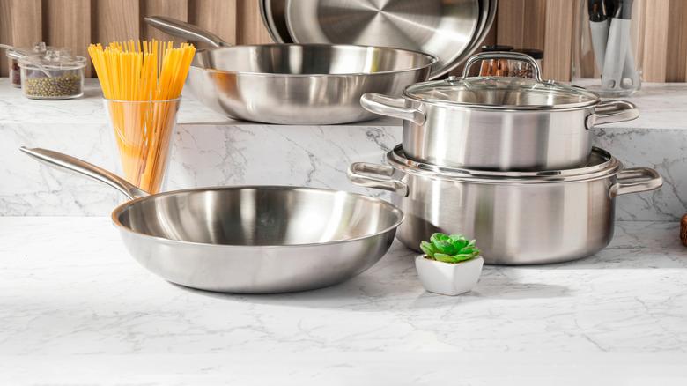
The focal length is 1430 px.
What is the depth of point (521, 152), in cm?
143.5
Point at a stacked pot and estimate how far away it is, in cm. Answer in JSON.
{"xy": [504, 166], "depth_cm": 143.8}
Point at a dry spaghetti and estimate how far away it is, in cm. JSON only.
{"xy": [143, 102], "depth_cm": 156.3}
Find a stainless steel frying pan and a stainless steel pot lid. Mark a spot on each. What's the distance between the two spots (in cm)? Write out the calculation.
Stainless steel frying pan: pixel (246, 232), depth ≈ 150.4 cm
Stainless steel pot lid: pixel (582, 173), depth ≈ 145.2 cm
Gap across the image ≈ 35.1 cm
Depth gap = 150.4 - 145.2 = 5.2 cm
Distance = sqrt(gap across the image^2 + depth gap^2) = sqrt(35.1^2 + 5.2^2) = 35.5 cm
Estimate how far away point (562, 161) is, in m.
1.456
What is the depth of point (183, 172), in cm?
167.0
